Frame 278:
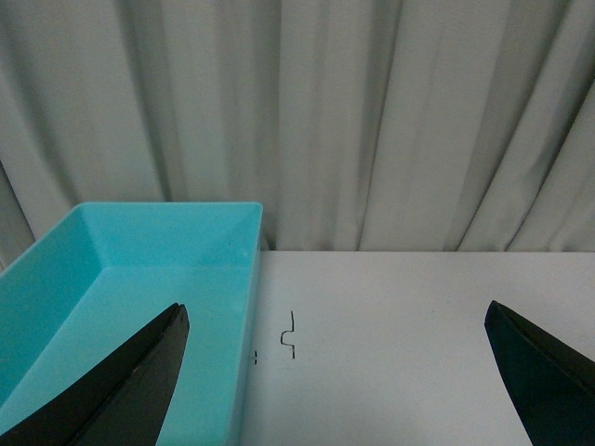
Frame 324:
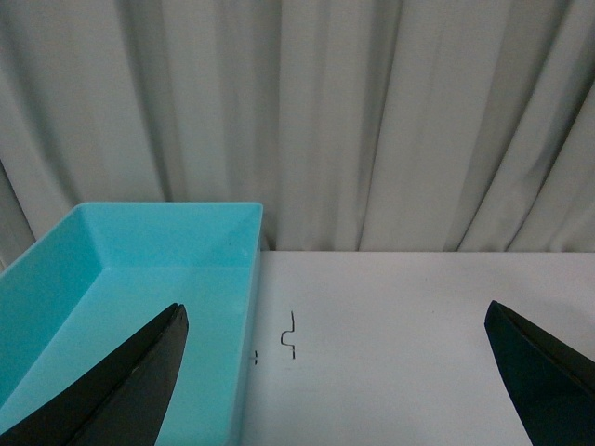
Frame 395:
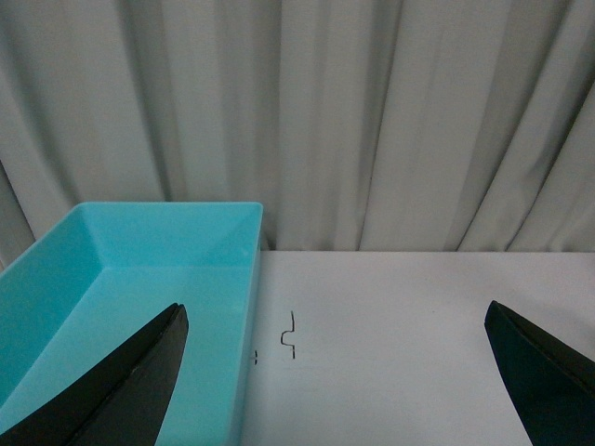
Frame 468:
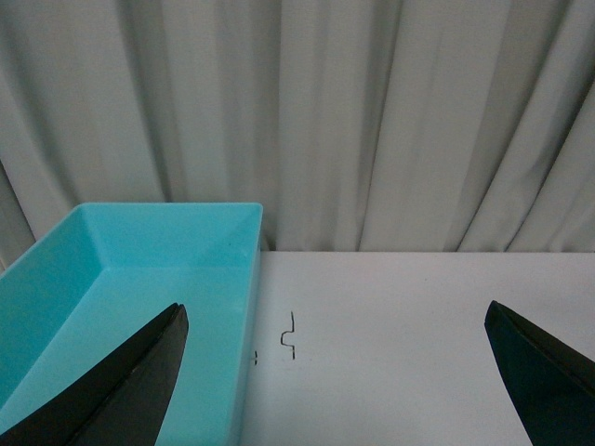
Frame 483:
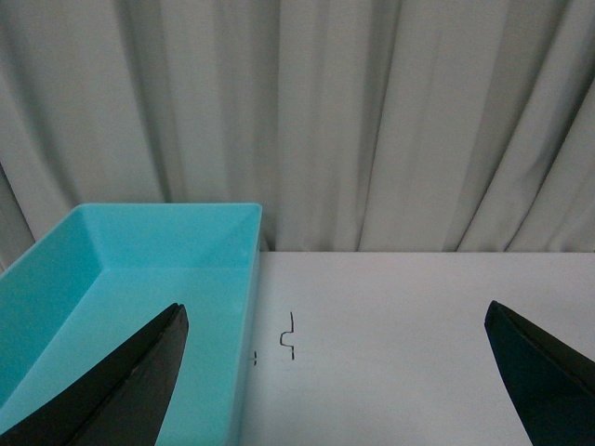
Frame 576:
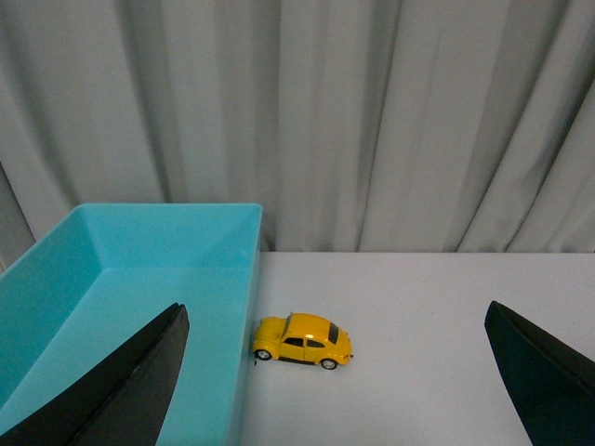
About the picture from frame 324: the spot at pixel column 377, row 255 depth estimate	56.4 cm
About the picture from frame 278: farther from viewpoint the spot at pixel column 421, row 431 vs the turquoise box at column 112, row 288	the turquoise box at column 112, row 288
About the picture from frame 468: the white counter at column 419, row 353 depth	40.9 cm
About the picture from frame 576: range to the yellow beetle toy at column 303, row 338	37.9 cm
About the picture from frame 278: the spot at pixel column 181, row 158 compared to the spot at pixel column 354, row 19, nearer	the spot at pixel column 354, row 19
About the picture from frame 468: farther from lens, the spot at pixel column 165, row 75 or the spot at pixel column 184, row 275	the spot at pixel column 184, row 275
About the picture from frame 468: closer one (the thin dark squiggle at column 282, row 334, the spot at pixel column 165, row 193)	the thin dark squiggle at column 282, row 334
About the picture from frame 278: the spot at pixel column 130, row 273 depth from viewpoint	50.8 cm
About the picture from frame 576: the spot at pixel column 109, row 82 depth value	41.2 cm
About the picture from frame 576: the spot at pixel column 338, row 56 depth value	40.2 cm
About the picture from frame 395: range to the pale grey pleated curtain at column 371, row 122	46.0 cm
